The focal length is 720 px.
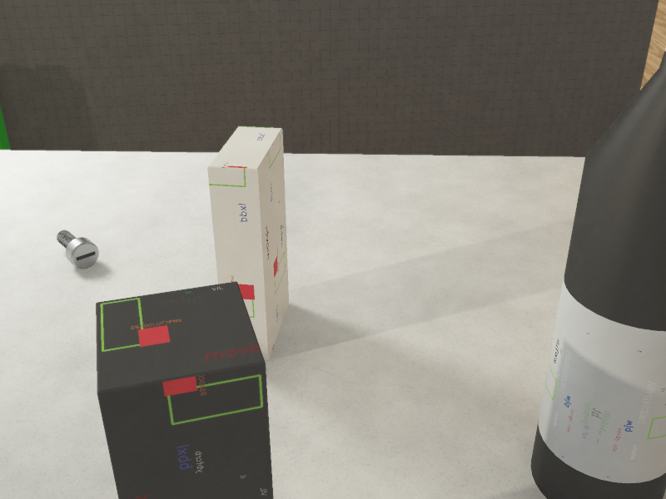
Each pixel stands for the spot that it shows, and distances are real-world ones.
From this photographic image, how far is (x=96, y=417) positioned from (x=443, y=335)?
0.30m

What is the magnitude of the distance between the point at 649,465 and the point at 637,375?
0.239 feet

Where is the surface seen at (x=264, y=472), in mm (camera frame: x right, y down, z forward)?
(-31, 101, 326)

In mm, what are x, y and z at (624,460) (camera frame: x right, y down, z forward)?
(178, 128, 440)

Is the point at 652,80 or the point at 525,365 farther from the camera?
the point at 525,365

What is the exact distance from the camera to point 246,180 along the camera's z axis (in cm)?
54.1

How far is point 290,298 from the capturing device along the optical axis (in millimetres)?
709

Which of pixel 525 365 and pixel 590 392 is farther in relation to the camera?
pixel 525 365

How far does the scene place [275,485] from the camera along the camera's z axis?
500 mm

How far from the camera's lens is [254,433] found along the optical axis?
1.028ft

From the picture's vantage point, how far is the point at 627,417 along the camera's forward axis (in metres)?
0.42

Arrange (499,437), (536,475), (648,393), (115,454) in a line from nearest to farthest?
1. (115,454)
2. (648,393)
3. (536,475)
4. (499,437)

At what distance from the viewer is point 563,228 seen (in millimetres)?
839

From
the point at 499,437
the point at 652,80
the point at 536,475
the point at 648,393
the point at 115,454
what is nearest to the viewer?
the point at 115,454

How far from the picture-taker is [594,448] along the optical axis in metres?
0.44

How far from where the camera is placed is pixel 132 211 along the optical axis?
2.887 ft

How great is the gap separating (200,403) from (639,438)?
27.7 cm

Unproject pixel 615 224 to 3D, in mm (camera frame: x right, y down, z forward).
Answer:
(149, -13, 380)

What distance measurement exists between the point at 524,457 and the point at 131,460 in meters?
0.32

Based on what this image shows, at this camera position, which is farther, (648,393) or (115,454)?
(648,393)

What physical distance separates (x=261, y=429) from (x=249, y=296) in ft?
0.93

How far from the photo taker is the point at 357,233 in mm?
829

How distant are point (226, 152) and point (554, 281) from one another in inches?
14.51
